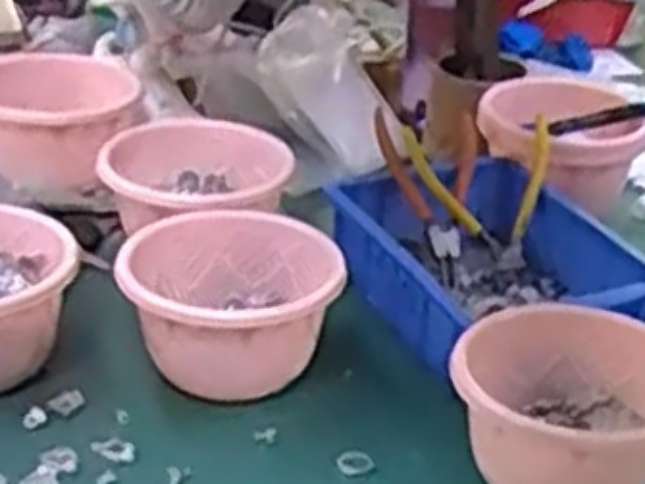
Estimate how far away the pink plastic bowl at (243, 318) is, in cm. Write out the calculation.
Edges: (113, 276), (348, 276)
True size ~ 16.3 cm
Size in the image = 348 - 113 = 235 px
Focal length ~ 1260 px
Depth = focal length * true size / size in the image = 1260 * 16.3 / 235 = 87.4 cm
